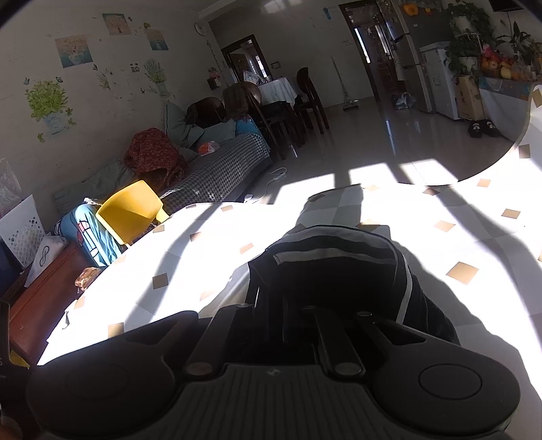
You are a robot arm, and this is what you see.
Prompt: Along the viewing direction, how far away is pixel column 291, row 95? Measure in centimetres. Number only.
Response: 231

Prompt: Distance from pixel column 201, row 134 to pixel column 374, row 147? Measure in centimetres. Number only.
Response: 147

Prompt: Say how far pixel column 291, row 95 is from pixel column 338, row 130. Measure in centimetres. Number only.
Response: 73

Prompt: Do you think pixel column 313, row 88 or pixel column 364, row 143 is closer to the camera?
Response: pixel column 364, row 143

